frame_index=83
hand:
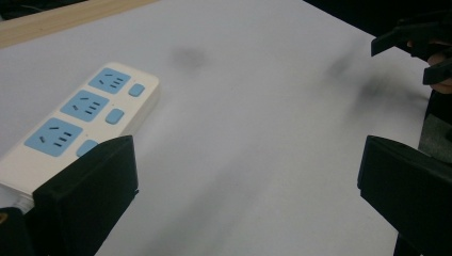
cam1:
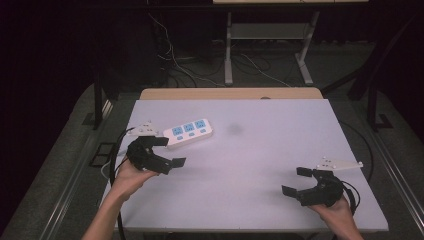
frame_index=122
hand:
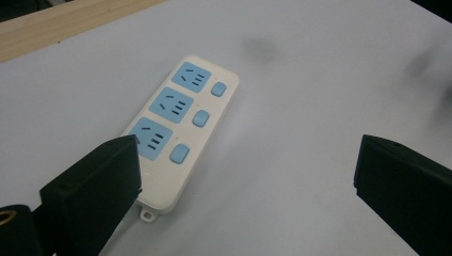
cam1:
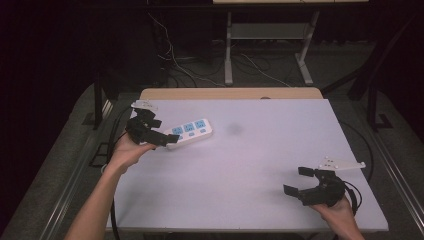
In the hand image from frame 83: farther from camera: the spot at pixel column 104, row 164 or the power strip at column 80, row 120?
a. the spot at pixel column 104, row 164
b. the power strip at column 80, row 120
b.
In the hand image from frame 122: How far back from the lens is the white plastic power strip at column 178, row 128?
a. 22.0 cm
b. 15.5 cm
a.
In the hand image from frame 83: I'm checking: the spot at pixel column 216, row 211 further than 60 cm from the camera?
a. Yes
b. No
b.
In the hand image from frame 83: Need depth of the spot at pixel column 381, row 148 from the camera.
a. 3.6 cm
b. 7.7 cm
b.
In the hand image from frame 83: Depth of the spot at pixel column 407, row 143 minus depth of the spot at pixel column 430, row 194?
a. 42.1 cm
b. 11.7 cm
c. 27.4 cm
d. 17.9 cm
c.
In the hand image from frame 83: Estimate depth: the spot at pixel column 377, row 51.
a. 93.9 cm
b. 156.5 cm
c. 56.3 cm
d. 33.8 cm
d.
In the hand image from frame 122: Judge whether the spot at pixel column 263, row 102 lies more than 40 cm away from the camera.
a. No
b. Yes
a.
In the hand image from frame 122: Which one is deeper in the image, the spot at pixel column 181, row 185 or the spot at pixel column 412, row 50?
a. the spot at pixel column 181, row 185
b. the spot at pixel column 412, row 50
b.
